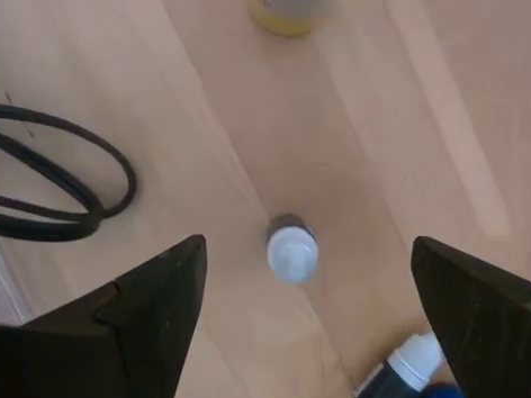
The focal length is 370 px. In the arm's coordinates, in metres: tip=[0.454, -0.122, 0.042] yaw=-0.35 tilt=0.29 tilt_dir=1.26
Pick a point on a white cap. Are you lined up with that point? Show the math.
White cap: pixel (291, 250)
Where the gripper would land: (305, 254)
Offset right in the picture ≈ -0.004 m
Offset up in the picture ≈ 0.002 m
Picture right, in the arm's axes = (cos(yaw), sin(yaw)) = (cos(-0.35), sin(-0.35)) = (0.939, -0.343)
Picture up, in the arm's axes = (-sin(yaw), cos(yaw)) = (0.343, 0.939)
Move = offset right × picture right + offset up × picture up = -0.004 × (0.939, -0.343) + 0.002 × (0.343, 0.939) = (-0.003, 0.003) m
Goal = tip + move = (0.454, -0.122) + (-0.003, 0.003) = (0.451, -0.119) m
Distance to move = √((-0.003)² + 0.003²) = 0.004 m
Lined up (within 0.02 m)? 0.004 < 0.02, so yes
